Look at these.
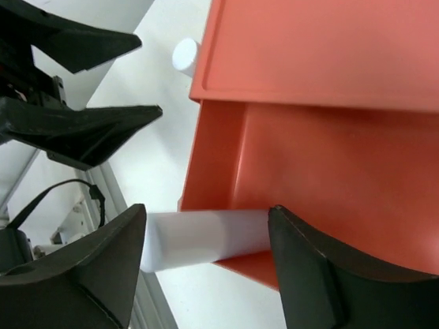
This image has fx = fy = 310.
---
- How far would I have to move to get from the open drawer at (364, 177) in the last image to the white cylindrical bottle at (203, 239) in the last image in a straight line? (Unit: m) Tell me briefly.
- Roughly 0.115 metres.
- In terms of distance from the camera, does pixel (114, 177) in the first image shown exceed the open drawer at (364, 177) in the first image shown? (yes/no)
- yes
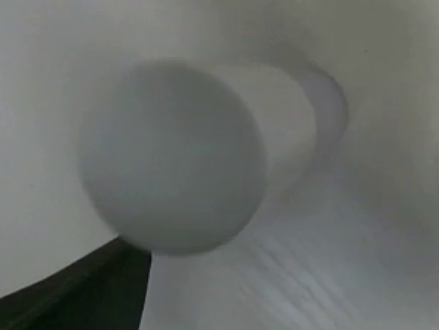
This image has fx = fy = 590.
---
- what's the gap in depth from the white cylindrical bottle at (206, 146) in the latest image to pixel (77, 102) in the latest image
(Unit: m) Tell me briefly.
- Just about 0.128 metres.
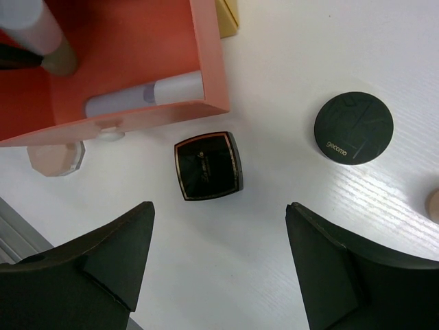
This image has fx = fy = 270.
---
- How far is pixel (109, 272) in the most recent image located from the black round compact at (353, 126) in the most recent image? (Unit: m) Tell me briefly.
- 0.212 metres or so.
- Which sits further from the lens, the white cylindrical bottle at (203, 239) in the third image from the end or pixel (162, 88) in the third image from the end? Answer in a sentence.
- My answer is pixel (162, 88) in the third image from the end.
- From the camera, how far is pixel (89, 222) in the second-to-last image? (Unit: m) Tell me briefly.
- Estimated at 0.230 metres.
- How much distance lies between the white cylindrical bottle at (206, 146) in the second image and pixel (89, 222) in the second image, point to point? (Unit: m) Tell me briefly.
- roughly 0.145 metres
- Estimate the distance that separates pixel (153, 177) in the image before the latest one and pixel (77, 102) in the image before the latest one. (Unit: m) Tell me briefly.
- Roughly 0.133 metres.
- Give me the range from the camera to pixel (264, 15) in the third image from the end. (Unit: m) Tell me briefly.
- 0.189 metres.
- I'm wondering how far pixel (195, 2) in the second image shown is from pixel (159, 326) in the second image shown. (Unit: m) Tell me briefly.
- Estimated: 0.119 metres.
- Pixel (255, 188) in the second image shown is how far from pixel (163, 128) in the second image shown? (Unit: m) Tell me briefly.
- Looks like 0.017 metres.
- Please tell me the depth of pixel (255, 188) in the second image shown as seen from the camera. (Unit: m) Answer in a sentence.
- I'd estimate 0.093 metres.
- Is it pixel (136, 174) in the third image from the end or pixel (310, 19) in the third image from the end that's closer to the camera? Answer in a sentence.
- That's pixel (310, 19) in the third image from the end.
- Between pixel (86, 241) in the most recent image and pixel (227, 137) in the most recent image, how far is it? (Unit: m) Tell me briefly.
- Estimated: 0.196 metres.
